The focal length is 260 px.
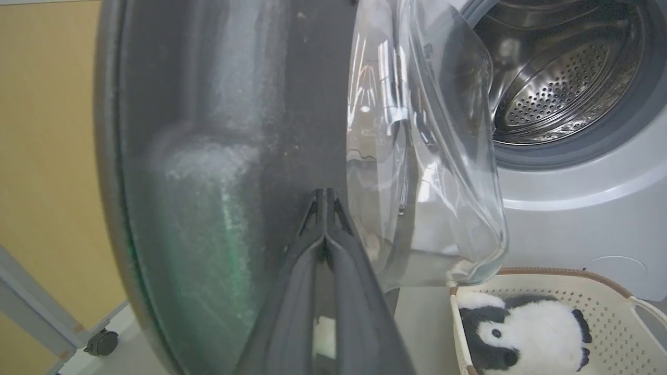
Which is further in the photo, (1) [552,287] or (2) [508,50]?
(2) [508,50]

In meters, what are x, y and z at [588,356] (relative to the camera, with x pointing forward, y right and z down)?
(0.427, 0.473, 0.321)

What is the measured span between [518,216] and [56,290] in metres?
0.982

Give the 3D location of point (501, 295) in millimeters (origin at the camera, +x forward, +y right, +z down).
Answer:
(484, 333, 222)

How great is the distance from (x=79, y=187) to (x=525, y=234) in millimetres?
950

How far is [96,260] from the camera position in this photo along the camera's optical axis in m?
0.590

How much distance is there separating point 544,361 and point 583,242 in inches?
9.77

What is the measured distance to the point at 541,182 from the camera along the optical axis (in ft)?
1.524

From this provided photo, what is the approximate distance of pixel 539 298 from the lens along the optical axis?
1.488 feet

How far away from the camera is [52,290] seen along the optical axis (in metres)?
0.505

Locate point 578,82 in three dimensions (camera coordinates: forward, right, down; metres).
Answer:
(0.616, 0.637, -0.256)

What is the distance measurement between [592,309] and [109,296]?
1058 mm

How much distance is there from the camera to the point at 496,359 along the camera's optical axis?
0.385 metres

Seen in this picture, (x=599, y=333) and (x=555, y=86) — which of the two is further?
(x=555, y=86)

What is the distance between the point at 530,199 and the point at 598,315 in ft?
0.767

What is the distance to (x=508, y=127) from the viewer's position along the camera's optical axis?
0.759m

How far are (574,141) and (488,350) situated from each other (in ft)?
1.255

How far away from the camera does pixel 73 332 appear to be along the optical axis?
0.545 metres

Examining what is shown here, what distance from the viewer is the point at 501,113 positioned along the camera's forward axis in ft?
2.467

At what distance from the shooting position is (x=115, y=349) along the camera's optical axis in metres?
0.652

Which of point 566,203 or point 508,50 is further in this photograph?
point 508,50
